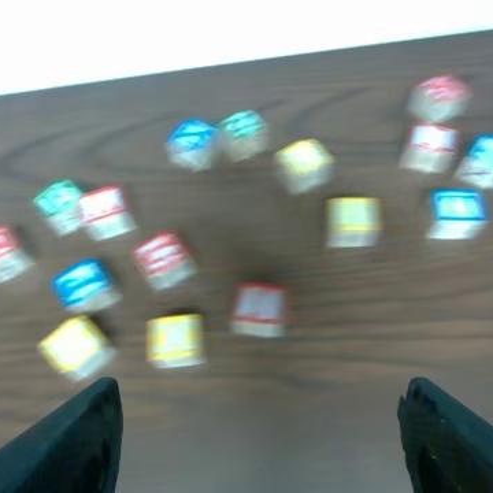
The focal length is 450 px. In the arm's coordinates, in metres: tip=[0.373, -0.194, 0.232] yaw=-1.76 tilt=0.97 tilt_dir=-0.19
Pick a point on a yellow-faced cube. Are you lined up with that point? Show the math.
Yellow-faced cube: at (77, 349)
Going straight down, the gripper lands at: (255, 466)
Gap right in the image ≈ -0.128 m
Gap up in the image ≈ 0.071 m
Image right, in the arm's axes = (cos(yaw), sin(yaw)) = (cos(-1.76), sin(-1.76)) = (-0.188, -0.982)
Image up, in the arm's axes = (-sin(yaw), cos(yaw)) = (0.982, -0.188)
Move = gap right × image right + gap up × image up = -0.128 × (-0.188, -0.982) + 0.071 × (0.982, -0.188) = (0.094, 0.112) m
New position = tip + move = (0.373, -0.194) + (0.094, 0.112) = (0.467, -0.082) m
Length of the move = √(0.094² + 0.112²) = 0.146 m
Lined up (within 0.02 m)? 0.146 ≥ 0.02, so no
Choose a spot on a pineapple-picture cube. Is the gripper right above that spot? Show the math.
Pineapple-picture cube: at (354, 211)
Going straight down, the gripper lands at: (255, 466)
Gap right in the image ≈ 0.077 m
Gap up in the image ≈ 0.183 m
Image right, in the arm's axes = (cos(yaw), sin(yaw)) = (cos(-1.76), sin(-1.76)) = (-0.188, -0.982)
Image up, in the arm's axes = (-sin(yaw), cos(yaw)) = (0.982, -0.188)
Move = gap right × image right + gap up × image up = 0.077 × (-0.188, -0.982) + 0.183 × (0.982, -0.188) = (0.165, -0.110) m
New position = tip + move = (0.373, -0.194) + (0.165, -0.110) = (0.538, -0.304) m
Length of the move = √(0.165² + (-0.110)²) = 0.198 m
Lined up (within 0.02 m)? 0.198 ≥ 0.02, so no
